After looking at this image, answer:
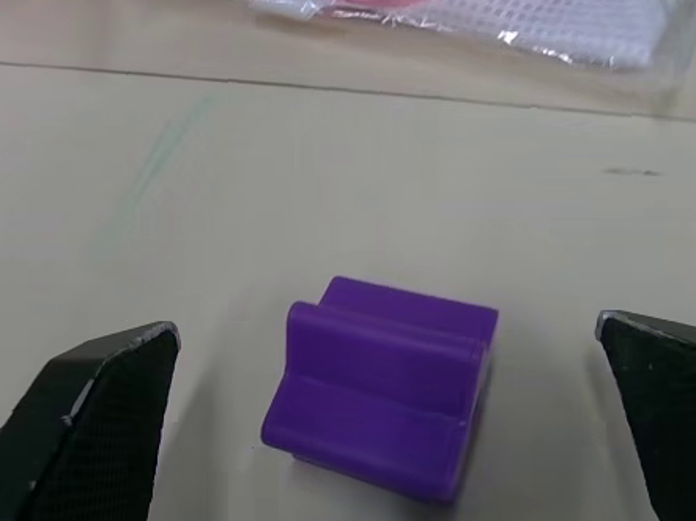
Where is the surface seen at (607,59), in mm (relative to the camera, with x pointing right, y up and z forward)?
(68, 53, 166)

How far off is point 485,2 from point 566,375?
0.12 m

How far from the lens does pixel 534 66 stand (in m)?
0.18

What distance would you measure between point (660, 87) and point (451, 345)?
118 mm

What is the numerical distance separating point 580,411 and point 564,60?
0.11 meters

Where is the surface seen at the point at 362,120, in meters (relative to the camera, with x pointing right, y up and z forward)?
(0.004, 0.039, 0.173)

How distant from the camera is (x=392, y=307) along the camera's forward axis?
0.10 m

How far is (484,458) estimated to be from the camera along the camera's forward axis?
10.1 cm

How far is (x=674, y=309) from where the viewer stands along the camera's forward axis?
0.12 metres

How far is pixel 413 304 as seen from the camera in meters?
0.10

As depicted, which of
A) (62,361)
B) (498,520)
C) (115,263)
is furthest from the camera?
(115,263)

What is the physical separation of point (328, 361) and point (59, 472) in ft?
0.15

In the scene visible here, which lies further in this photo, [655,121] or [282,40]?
[282,40]

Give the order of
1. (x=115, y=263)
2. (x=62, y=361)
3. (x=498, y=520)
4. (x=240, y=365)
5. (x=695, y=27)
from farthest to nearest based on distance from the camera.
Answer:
(x=695, y=27) → (x=115, y=263) → (x=240, y=365) → (x=498, y=520) → (x=62, y=361)

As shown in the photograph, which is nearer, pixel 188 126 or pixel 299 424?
pixel 299 424

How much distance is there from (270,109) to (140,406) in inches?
4.78

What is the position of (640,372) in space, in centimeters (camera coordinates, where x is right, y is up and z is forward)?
(4.1, -1.6, 8.7)

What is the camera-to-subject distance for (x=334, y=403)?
96 mm

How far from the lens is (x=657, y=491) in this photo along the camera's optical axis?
0.267 feet

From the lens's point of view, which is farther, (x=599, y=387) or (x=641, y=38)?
(x=641, y=38)

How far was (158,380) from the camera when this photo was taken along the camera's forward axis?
0.09 meters

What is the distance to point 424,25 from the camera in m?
0.19
